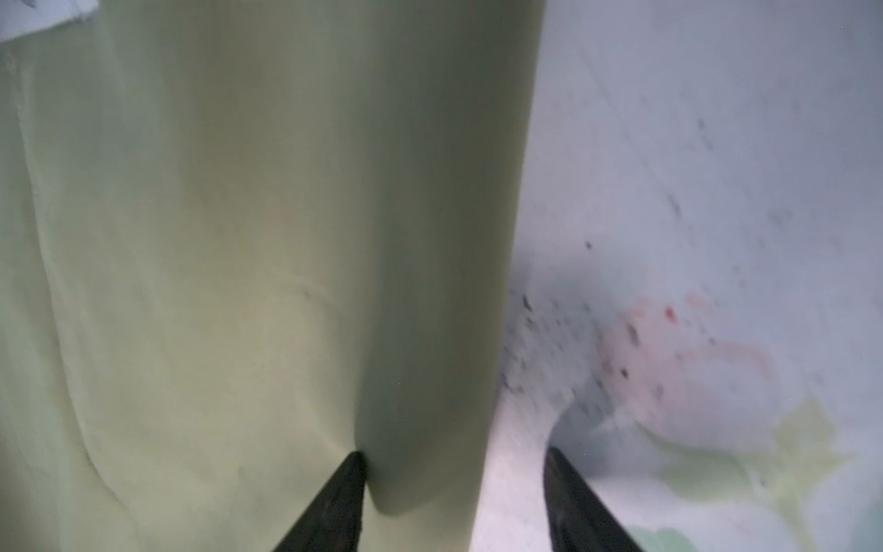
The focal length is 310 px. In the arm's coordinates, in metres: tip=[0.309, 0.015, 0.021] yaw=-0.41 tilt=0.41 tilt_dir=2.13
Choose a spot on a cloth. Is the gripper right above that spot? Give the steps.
Cloth: at (214, 238)
Going straight down, the gripper lands at: (453, 445)
Gap right in the image ~ -0.075 m
Gap up in the image ~ 0.061 m
Image right, in the arm's axes = (cos(yaw), sin(yaw)) = (cos(-0.41), sin(-0.41)) = (0.917, -0.399)
Image up, in the arm's axes = (-sin(yaw), cos(yaw)) = (0.399, 0.917)
Move = gap right * image right + gap up * image up = -0.075 * (0.917, -0.399) + 0.061 * (0.399, 0.917) = (-0.044, 0.086) m
Target = tip + move = (0.309, 0.015) + (-0.044, 0.086) = (0.265, 0.101) m
Length of the move = sqrt((-0.044)**2 + 0.086**2) = 0.097 m
Lined up (within 0.02 m)? 0.097 >= 0.02, so no
